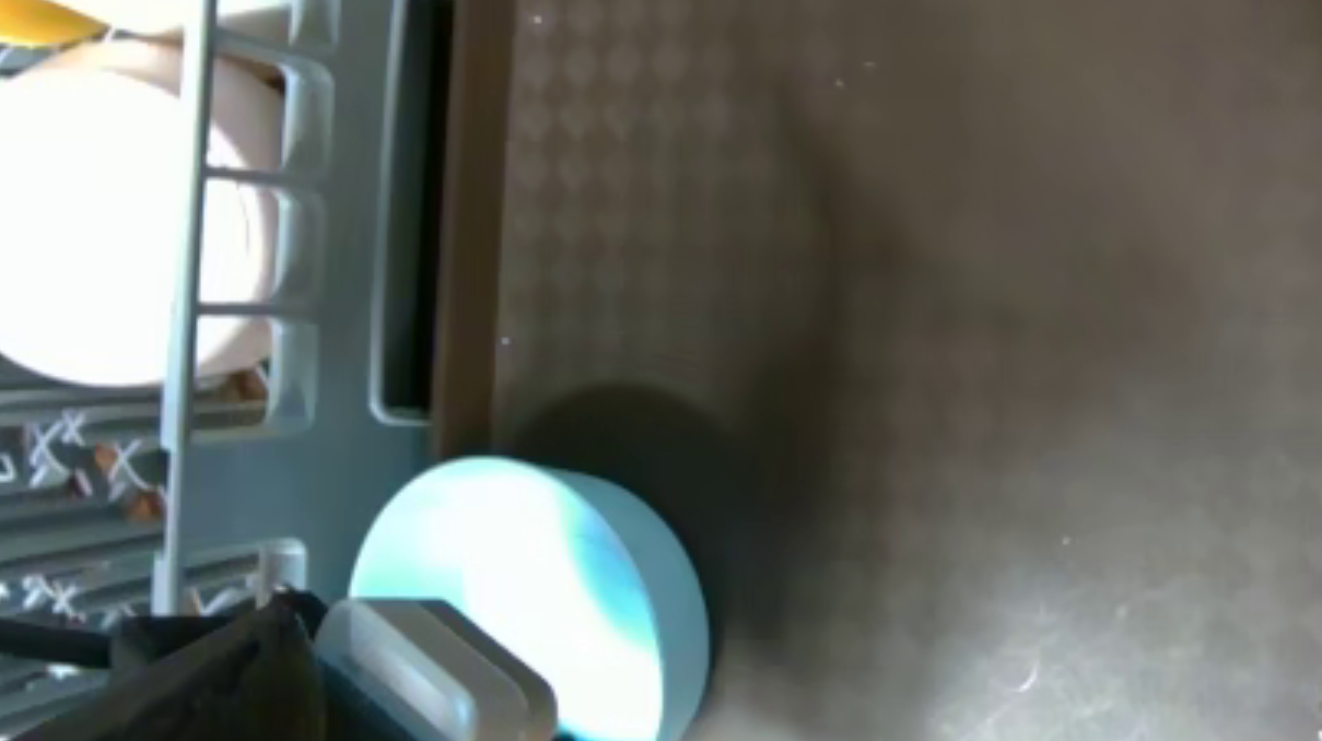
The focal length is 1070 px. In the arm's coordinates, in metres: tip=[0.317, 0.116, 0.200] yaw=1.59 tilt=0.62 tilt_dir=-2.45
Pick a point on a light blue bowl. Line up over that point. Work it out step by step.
Light blue bowl: pixel (513, 539)
Where the gripper would land: (1139, 475)
Gap right in the picture ≈ -0.188 m
Gap up in the picture ≈ -0.028 m
Picture right, in the arm's axes = (cos(yaw), sin(yaw)) = (cos(1.59), sin(1.59)) = (-0.019, 1.000)
Picture up, in the arm's axes = (-sin(yaw), cos(yaw)) = (-1.000, -0.019)
Move = gap right × picture right + gap up × picture up = -0.188 × (-0.019, 1.000) + (-0.028) × (-1.000, -0.019) = (0.032, -0.187) m
New position = tip + move = (0.317, 0.116) + (0.032, -0.187) = (0.349, -0.071) m
Distance to move = √(0.032² + (-0.187)²) = 0.190 m
Lined up to begin with (within 0.02 m)? 0.190 ≥ 0.02, so no
